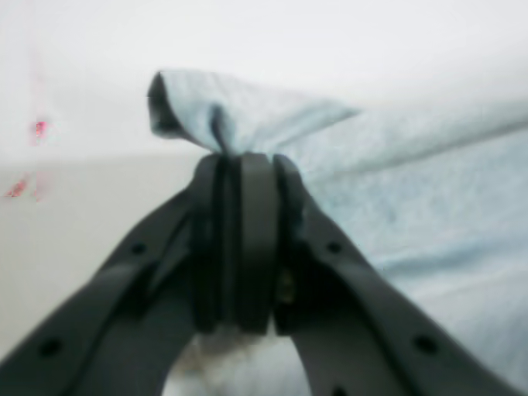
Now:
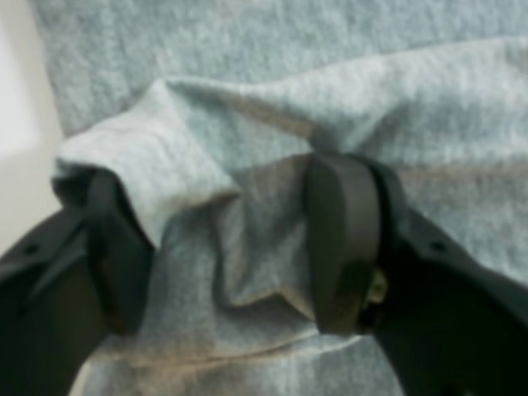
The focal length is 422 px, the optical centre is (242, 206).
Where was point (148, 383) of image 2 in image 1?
out of view
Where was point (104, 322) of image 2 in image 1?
on the gripper
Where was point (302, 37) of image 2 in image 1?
out of view
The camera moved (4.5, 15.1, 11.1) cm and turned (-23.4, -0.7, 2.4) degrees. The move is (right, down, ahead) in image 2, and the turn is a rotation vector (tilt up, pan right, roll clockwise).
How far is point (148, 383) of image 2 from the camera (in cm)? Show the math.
Match in image 1: out of view, so can't triangulate
Depth ≈ 12.0 cm
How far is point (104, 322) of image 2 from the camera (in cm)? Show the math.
Match in image 1: it moves with the camera, so can't triangulate
Depth ≈ 9.6 cm
